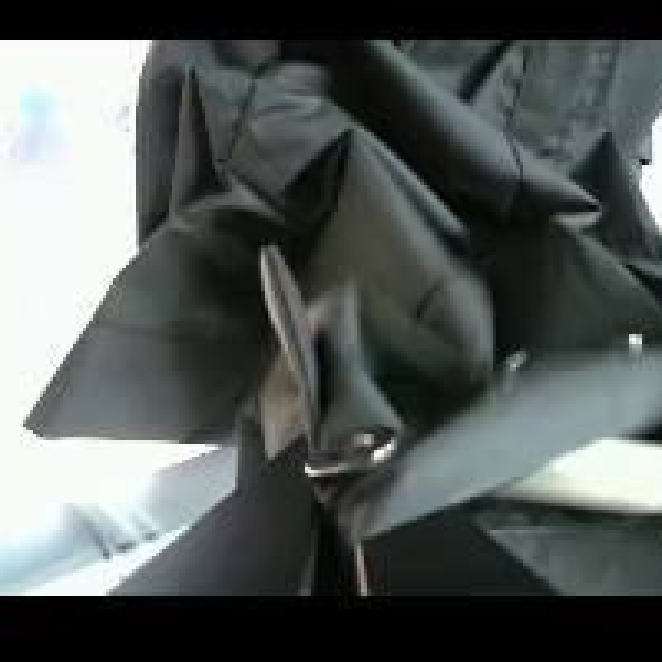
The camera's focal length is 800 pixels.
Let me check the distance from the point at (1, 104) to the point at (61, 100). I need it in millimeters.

19 millimeters.

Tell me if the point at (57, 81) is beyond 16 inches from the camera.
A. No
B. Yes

A

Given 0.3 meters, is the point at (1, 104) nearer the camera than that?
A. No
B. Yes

B

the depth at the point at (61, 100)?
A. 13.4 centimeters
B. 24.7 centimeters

B

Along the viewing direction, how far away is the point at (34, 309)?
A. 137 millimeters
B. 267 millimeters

B

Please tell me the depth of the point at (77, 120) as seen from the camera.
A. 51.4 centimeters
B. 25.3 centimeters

B

